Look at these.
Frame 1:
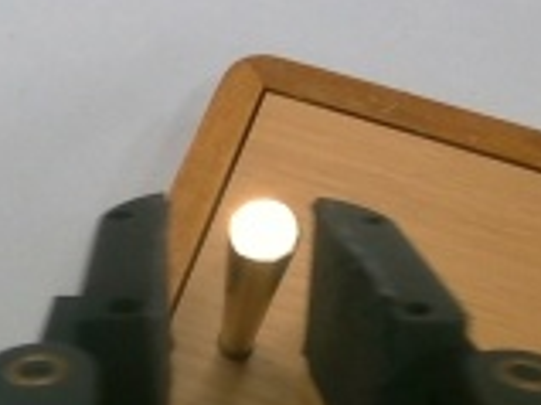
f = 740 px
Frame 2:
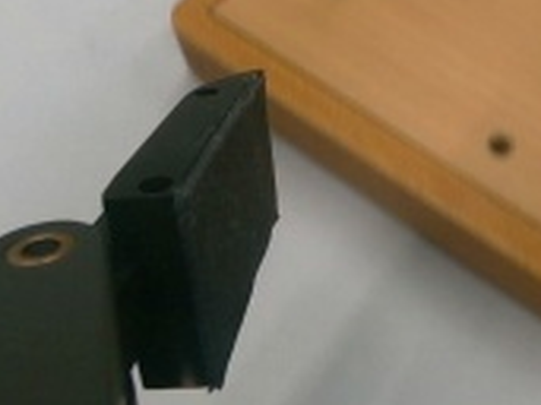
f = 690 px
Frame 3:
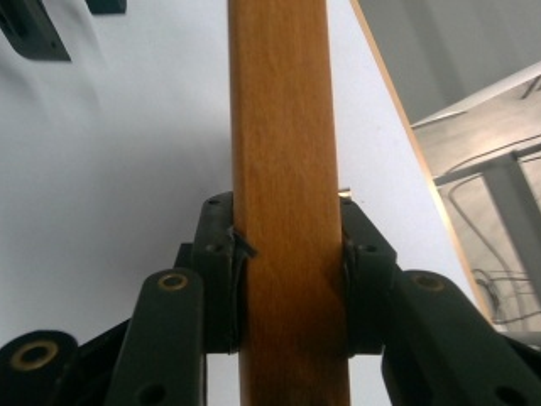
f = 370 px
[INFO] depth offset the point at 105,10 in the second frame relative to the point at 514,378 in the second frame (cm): 6.6
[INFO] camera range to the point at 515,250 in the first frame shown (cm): 13.2
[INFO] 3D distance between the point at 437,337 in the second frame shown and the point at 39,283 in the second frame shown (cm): 9.6
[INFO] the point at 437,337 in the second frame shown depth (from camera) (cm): 14.6
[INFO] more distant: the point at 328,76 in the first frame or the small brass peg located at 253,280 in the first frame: point at 328,76 in the first frame
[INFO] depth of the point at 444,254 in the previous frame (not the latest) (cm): 15.5
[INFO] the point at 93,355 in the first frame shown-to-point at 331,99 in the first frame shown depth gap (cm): 6.9
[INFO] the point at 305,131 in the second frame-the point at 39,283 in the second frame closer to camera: point at 39,283 in the second frame
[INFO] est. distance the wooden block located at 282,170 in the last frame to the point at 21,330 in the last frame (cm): 14.7
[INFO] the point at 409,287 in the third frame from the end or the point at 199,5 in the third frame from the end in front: point at 409,287 in the third frame from the end
